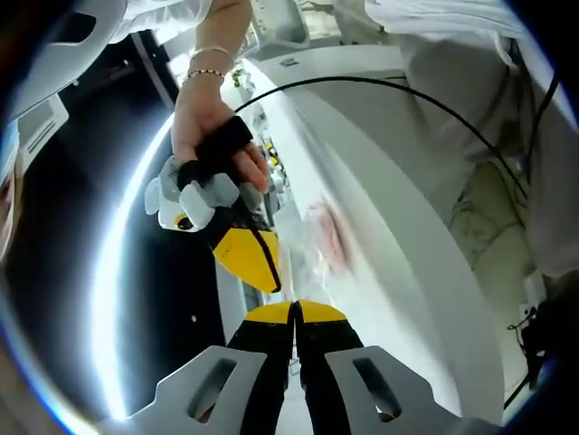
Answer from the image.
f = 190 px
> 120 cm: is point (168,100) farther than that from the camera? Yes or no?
yes
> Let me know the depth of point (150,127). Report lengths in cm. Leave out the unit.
235
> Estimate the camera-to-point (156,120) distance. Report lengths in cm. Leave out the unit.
249
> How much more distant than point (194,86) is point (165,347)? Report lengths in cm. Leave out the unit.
129
